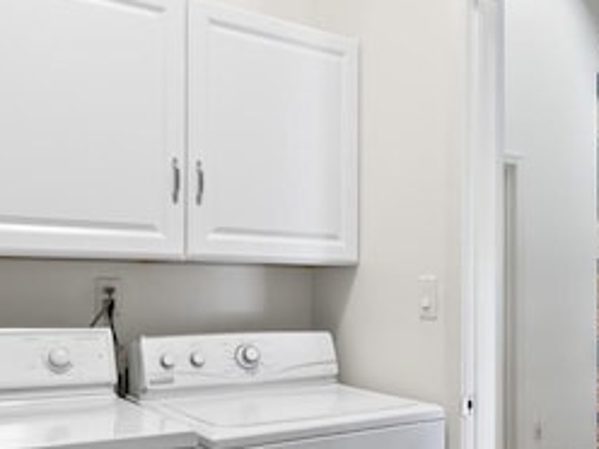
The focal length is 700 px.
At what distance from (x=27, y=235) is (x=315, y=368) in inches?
38.6

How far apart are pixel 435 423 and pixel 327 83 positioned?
3.74 feet

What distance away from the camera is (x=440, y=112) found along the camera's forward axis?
2.06m

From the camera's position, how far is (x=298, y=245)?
2.22 meters

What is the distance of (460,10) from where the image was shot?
2035mm

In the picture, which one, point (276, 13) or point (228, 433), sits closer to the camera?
point (228, 433)

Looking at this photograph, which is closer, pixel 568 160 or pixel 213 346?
pixel 213 346

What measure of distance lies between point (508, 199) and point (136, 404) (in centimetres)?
304

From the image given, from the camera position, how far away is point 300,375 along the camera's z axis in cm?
226

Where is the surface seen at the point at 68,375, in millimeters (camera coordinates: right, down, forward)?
(-615, 412, 1885)

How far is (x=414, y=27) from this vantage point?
220 centimetres

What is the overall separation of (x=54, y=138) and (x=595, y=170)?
13.6ft

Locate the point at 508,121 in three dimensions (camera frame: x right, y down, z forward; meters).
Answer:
(1.29, -0.61, 4.30)

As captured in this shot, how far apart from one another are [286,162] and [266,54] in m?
0.33

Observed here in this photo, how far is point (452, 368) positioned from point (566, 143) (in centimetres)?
326

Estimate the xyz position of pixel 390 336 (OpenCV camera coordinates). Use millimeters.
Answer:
(291, 361, 2175)

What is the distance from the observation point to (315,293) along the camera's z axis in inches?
102

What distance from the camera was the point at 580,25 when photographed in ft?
16.2

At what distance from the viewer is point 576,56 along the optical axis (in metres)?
4.86

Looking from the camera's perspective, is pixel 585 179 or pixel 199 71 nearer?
pixel 199 71

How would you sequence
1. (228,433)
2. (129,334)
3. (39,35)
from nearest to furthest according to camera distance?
(228,433)
(39,35)
(129,334)

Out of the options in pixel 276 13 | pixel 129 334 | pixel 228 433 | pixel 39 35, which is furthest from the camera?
pixel 276 13

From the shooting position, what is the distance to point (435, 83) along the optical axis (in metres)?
2.09
